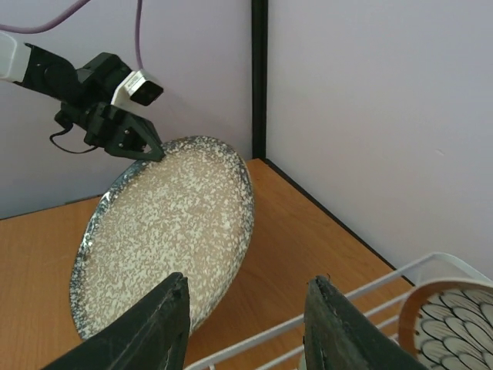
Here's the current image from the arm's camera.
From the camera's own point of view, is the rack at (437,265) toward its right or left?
right
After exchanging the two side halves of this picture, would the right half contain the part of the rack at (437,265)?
no
